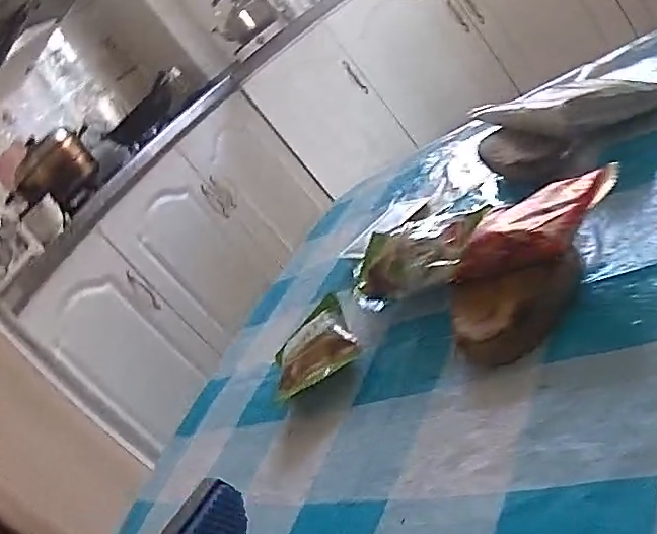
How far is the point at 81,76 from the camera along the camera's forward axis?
2374mm

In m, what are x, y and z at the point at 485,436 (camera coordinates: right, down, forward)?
(0.056, 0.062, 0.219)

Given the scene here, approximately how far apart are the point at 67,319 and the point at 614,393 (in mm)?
1506

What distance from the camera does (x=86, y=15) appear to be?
96.39 inches

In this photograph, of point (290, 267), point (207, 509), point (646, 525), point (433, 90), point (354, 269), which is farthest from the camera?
point (433, 90)

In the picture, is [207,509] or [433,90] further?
[433,90]

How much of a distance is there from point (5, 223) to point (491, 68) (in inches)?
56.34

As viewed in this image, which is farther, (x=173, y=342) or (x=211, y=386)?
(x=173, y=342)

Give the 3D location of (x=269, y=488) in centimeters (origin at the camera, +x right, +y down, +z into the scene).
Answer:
(-3.3, 10.7, 29.7)

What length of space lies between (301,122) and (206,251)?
0.62m

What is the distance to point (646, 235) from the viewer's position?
0.794 ft

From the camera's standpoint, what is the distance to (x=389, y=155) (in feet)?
7.00

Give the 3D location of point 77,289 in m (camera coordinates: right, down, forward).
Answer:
(-0.657, 0.048, 1.527)

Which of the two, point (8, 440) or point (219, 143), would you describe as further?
point (219, 143)

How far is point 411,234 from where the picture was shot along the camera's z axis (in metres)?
0.32

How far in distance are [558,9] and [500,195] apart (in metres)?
1.51

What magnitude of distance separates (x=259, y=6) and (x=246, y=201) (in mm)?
812

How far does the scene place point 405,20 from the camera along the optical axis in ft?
5.94

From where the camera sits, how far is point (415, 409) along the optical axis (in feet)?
0.86

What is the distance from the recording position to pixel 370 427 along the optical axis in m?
0.28

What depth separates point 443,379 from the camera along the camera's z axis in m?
0.27

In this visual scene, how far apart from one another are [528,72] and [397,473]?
175.7 centimetres

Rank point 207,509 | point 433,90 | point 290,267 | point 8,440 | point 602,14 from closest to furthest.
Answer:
1. point 207,509
2. point 290,267
3. point 8,440
4. point 602,14
5. point 433,90
